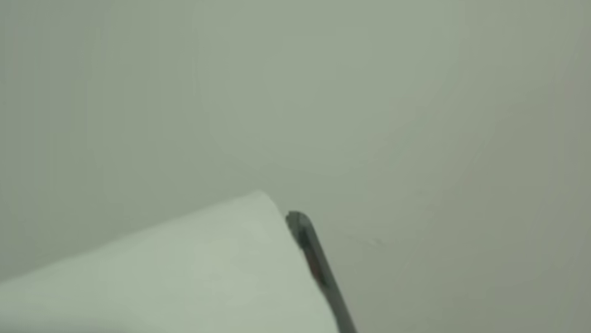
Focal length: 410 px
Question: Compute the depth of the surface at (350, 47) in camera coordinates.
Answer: 25.4 in

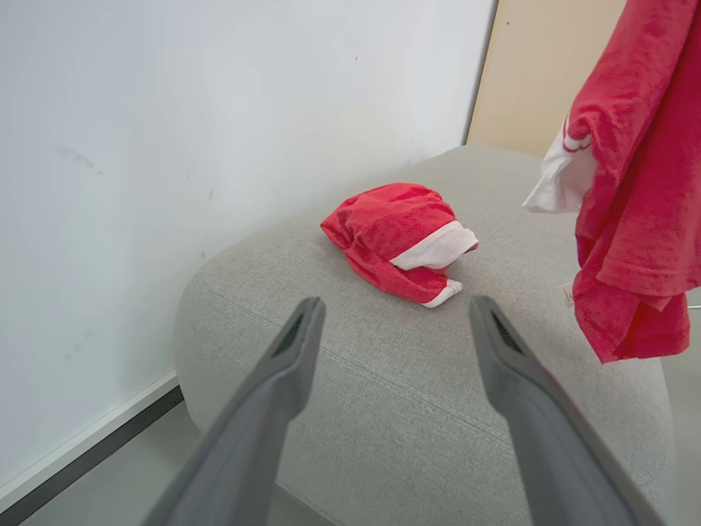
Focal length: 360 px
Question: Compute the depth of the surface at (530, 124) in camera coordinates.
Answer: 51.4 in

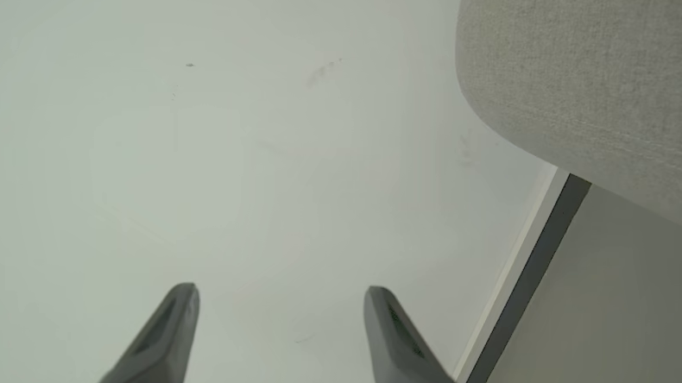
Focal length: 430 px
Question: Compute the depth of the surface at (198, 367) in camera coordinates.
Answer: 27.3 in

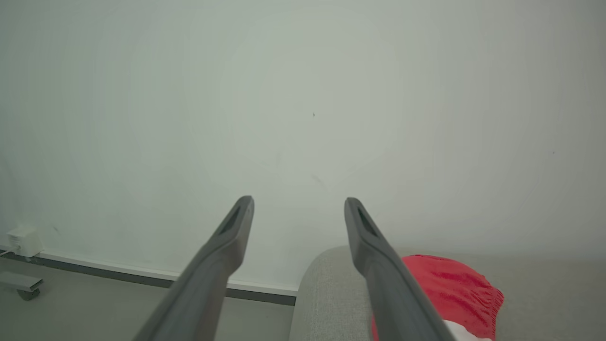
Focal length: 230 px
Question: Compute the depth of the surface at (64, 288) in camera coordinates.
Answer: 29.9 in

